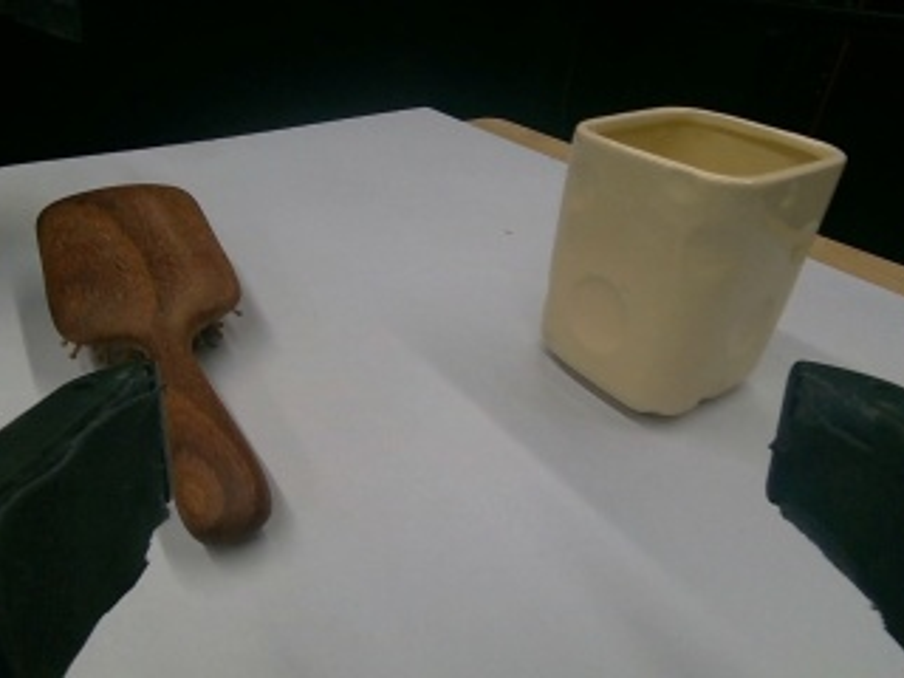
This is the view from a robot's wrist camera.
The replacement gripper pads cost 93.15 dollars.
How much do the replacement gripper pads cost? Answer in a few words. 93.15 dollars
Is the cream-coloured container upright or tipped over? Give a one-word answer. Upright
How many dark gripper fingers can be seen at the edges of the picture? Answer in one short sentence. There are two gripper fingers visible.
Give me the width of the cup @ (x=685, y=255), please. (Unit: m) 0.098
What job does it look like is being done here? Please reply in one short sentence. A gripper seems to be reaching toward objects on a table, probably to pick one up.
